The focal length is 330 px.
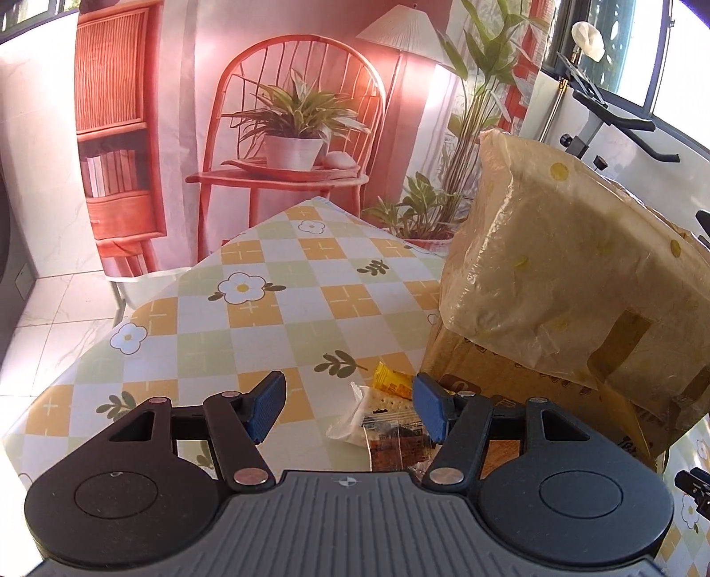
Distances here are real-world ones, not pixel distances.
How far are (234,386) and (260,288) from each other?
0.133m

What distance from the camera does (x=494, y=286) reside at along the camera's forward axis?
191mm

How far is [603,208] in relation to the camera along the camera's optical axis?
0.443ft

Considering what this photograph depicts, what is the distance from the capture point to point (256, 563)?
3.8 centimetres

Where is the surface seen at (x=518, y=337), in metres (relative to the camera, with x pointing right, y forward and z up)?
(0.112, 0.198, -0.024)

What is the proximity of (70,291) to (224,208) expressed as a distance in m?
0.778

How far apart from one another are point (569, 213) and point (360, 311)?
9.73 inches

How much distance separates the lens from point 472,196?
0.988m

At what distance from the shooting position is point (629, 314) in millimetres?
153

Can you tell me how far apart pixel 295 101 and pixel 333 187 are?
248 millimetres

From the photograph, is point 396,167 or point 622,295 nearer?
point 622,295

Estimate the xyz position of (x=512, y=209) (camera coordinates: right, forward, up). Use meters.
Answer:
(0.090, 0.161, 0.050)

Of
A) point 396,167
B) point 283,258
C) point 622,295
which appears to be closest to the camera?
point 622,295

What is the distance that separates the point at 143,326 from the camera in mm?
288

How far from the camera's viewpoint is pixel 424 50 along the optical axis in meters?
0.617

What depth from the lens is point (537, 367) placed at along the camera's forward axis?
198 mm

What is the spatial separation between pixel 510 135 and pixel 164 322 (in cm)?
33.1

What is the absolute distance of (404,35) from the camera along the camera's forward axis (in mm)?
577

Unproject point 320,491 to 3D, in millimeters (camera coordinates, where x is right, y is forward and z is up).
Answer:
(-5, 56, -36)

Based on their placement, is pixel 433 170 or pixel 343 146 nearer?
pixel 343 146

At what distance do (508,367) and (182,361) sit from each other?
270 millimetres

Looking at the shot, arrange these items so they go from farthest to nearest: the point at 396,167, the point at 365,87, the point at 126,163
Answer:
the point at 396,167 > the point at 365,87 > the point at 126,163

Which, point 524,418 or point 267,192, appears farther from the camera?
point 267,192
